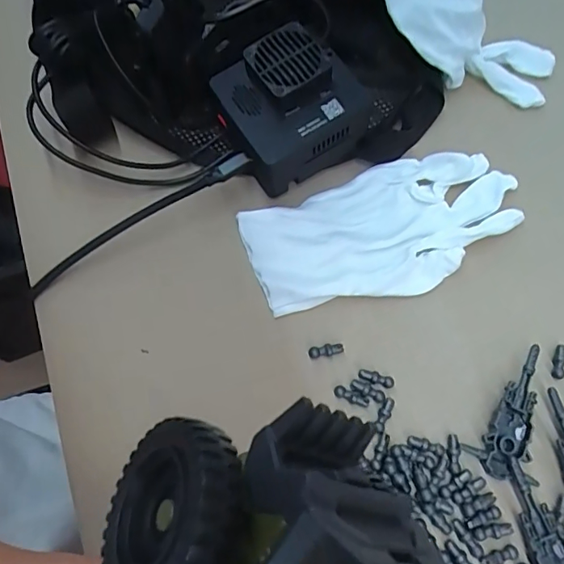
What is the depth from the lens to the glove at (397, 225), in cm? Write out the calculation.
Edge pixels: (254, 272), (517, 183)
Physical size parallel to the image plane ≈ 18.0 cm
Size in the image = √((517 - 254)² + (272 - 183)²) = 278 px
Focal length ≈ 500 px
Depth = focal length · physical size / size in the image = 500 · 18.0 / 278 = 32.4 cm
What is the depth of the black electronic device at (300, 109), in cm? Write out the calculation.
Edge pixels: (262, 37), (334, 164)
Physical size parallel to the image plane ≈ 9.4 cm
Size in the image = √((334 - 262)² + (164 - 37)²) = 146 px
Depth = focal length · physical size / size in the image = 500 · 9.4 / 146 = 32.2 cm
